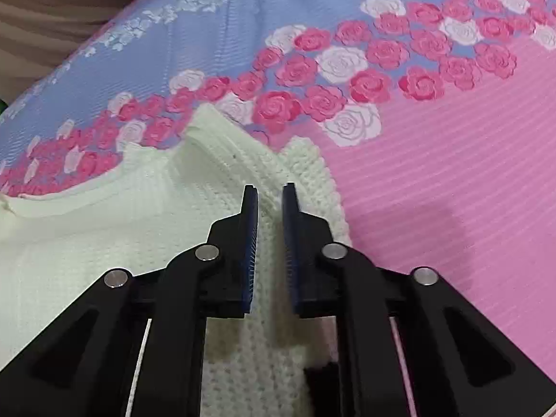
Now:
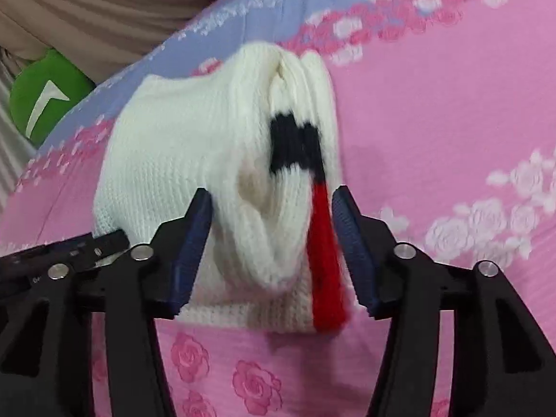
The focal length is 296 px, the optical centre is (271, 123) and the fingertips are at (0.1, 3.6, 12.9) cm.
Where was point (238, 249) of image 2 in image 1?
out of view
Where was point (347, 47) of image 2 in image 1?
[346, 102]
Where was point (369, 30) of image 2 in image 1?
[380, 72]
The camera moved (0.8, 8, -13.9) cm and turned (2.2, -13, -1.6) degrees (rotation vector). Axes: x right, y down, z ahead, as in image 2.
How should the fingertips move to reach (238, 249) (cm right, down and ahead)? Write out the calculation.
In image 1: out of view, so can't triangulate
Depth ~ 12.7 cm
Right of the camera ~ -1.6 cm
Down from the camera ~ 5.8 cm
From the fingertips = (right, down, depth) - fingertips = (-1.6, 5.8, 12.7) - (0.1, 3.6, 12.9) = (-1.7, 2.2, -0.2) cm
Is that point where the fingertips would close? no
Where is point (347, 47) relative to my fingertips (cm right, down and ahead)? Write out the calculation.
In image 1: (346, 102)
Lens distortion: small
Without the rotation = (346, 102) rotated by (-2.2, 13, 1.6) degrees = (423, 115)
Disparity in x = 423 - 347 = 76 px
Pixels from centre = 423 - 271 = 152 px
Depth = (focal length * move right - pixels from centre * move ahead) / disparity = (296 * 0.8 - 152 * (-13.9)) / 76 = (236.8 - (-2112.8)) / 76 = 2349.6 / 76 = 30.9 cm
Right of the camera ~ 8.3 cm
Down from the camera ~ -8.3 cm
From the fingertips = (right, down, depth) - fingertips = (8.3, -8.3, 30.9) - (0.1, 3.6, 12.9) = (8.2, -11.9, 18.0) cm
Is that point where the fingertips would close? no
